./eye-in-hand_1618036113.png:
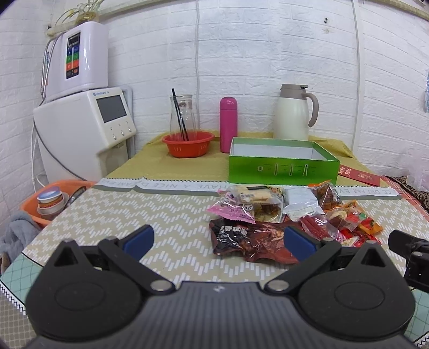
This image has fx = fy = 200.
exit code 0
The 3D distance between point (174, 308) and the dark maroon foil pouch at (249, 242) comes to 23.3 cm.
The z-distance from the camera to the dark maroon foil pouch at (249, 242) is 26.8 cm.
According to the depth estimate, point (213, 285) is 5.9 cm from the camera.
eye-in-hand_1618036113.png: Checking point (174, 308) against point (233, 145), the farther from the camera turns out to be point (233, 145).
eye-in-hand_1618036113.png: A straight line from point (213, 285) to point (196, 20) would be 83.8 cm long.
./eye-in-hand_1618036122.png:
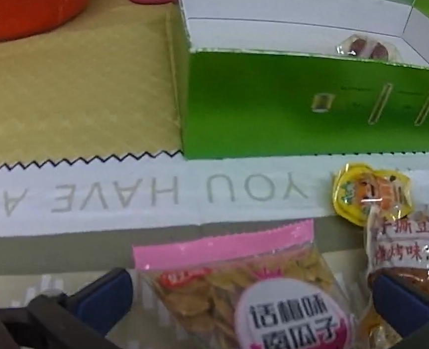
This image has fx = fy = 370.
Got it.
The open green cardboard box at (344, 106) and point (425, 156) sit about 8.6 cm from each other.
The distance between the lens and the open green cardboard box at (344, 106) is 19.2 cm.
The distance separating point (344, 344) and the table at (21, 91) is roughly 25.8 cm.
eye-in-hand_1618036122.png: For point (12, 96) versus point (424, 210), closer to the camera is point (424, 210).
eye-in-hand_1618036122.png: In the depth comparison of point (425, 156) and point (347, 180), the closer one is point (347, 180).
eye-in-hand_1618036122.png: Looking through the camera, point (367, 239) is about 16.1 cm away.
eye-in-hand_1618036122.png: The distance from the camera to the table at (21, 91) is 24.3 cm.
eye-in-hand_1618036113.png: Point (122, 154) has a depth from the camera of 76.5 cm.
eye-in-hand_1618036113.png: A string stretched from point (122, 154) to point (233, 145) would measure 47.3 cm.
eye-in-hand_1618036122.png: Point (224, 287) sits 12.0 cm from the camera.
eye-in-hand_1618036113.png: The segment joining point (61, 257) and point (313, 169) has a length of 47.4 cm.
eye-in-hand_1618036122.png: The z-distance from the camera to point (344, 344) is 10.8 cm.
